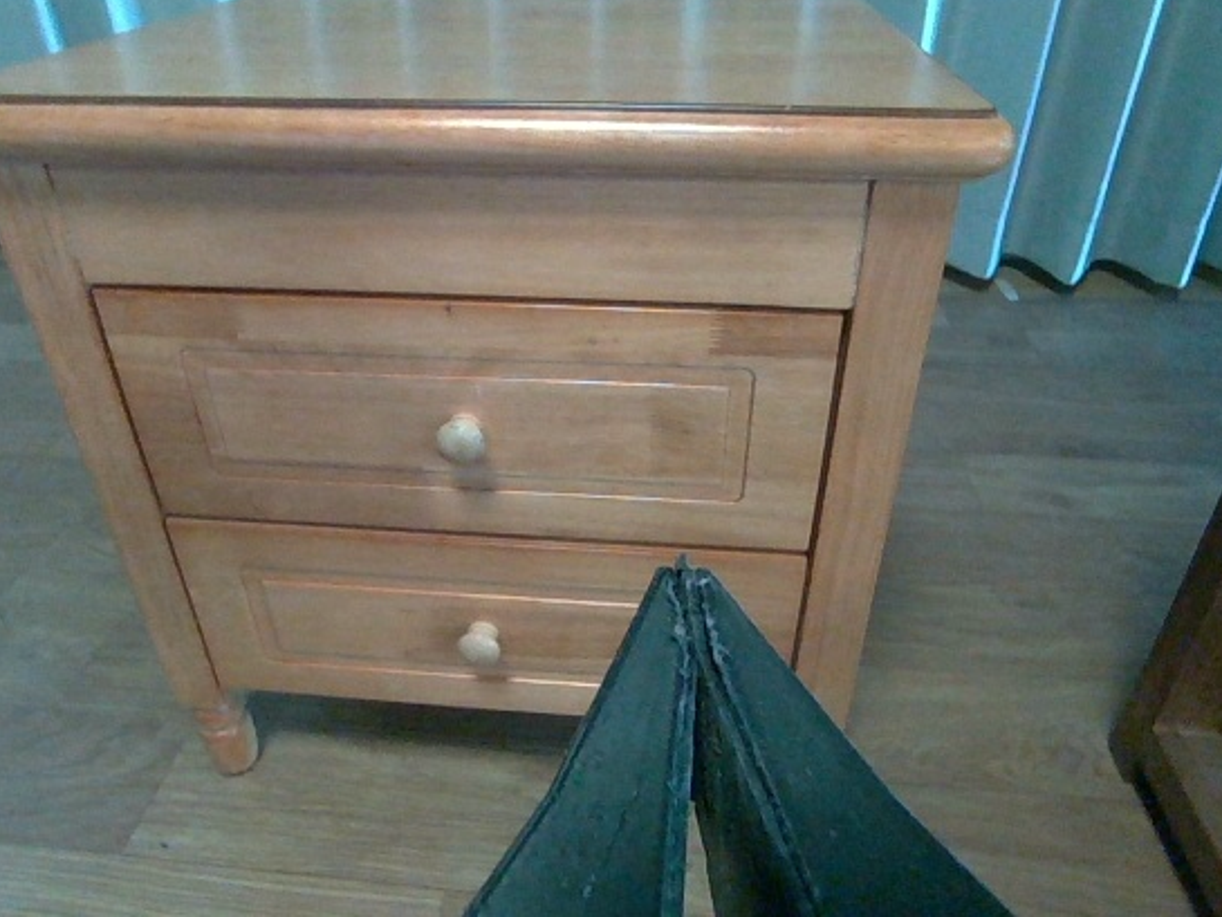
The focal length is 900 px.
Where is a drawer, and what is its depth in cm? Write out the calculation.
Pixel: (655, 424)
Opposite edges: (125, 393), (826, 433)
Apparent size = sqrt((826 - 125)^2 + (433 - 393)^2) = 702 px
Actual size ≈ 36.9 cm
Depth = focal length * actual size / apparent size = 900 * 36.9 / 702 = 47.3 cm
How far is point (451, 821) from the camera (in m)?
0.631
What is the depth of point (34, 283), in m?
0.443
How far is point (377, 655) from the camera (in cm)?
57.0
